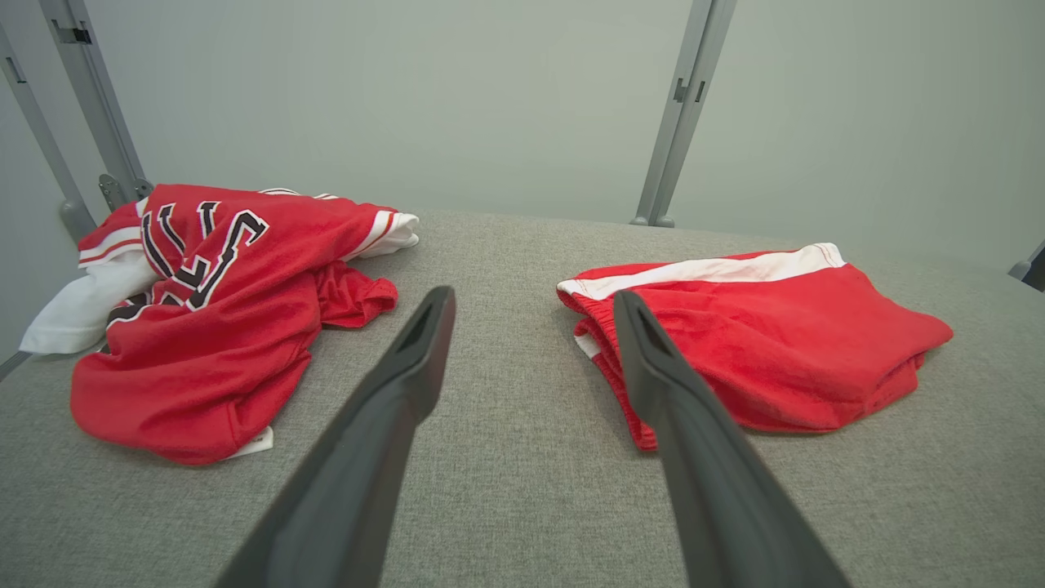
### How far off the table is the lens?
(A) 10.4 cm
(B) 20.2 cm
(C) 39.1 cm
B

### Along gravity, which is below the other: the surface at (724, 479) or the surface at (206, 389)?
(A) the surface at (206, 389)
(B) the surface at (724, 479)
A

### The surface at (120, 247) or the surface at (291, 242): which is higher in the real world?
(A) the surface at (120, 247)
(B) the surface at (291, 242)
B

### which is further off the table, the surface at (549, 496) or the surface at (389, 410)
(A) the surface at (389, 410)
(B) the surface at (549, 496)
A

